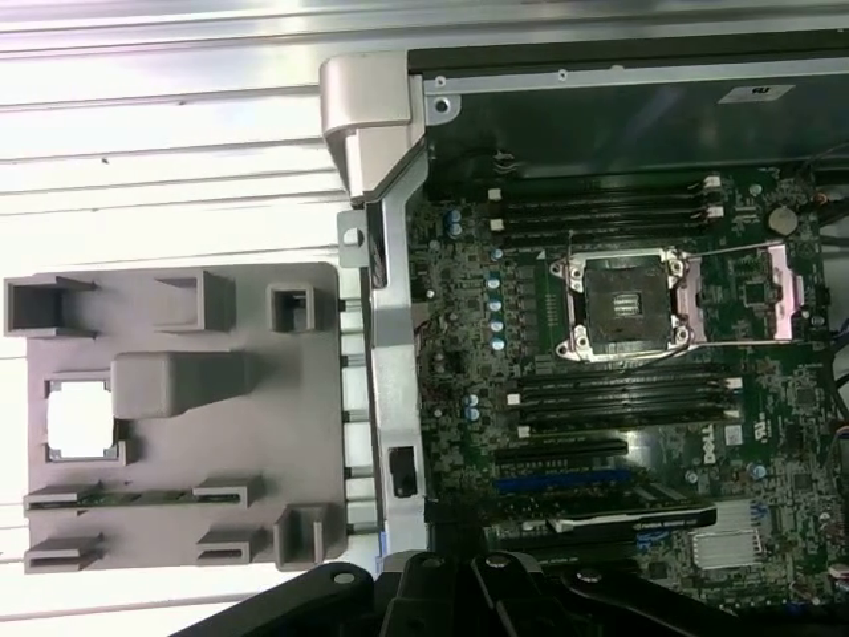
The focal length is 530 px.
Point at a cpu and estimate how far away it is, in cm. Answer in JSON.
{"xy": [80, 418], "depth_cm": 34.7}
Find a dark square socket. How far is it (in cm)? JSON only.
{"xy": [622, 304], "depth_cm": 35.8}
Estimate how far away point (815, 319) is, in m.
0.363
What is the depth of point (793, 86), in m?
0.249
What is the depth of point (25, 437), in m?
0.366
